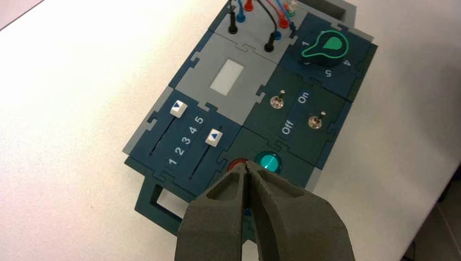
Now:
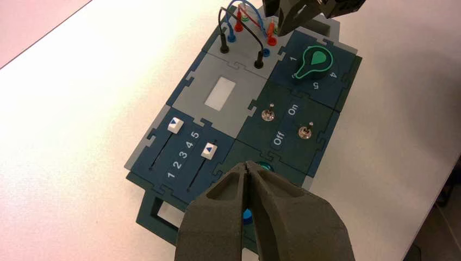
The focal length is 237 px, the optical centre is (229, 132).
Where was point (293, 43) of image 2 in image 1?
[306, 26]
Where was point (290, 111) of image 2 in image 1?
[300, 99]
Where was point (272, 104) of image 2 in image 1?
[282, 91]
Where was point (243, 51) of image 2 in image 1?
[252, 33]
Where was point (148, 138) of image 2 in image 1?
[148, 122]
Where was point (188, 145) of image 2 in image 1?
[192, 131]
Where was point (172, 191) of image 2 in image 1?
[173, 179]
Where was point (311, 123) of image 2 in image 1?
[323, 113]
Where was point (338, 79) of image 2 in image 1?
[352, 67]
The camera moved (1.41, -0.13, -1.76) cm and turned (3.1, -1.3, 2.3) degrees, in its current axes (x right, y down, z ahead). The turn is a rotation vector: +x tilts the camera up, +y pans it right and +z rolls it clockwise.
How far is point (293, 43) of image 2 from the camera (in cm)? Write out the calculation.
In image 1: (306, 26)
Lens distortion: small
Without the rotation = (306, 26) rotated by (-3.1, 1.3, -2.3) degrees = (306, 37)
Parallax in x = 306 − 293 = 13 px
Pixels from centre = 306 − 229 = 77 px
Depth = (focal length × move right − pixels from centre × move ahead) ÷ parallax = (237 × 1.41 − 77 × (-1.76)) ÷ 13 = (334.17 − (-135.52)) ÷ 13 = 469.69 ÷ 13 = 36.1 cm
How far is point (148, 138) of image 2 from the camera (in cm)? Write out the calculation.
In image 1: (148, 122)
Lens distortion: small
Without the rotation = (148, 122) rotated by (-3.1, 1.3, -2.3) degrees = (154, 138)
Parallax in x = 154 − 148 = 6 px, too small to triangulate
Depth by eye ≈ 31.0 cm
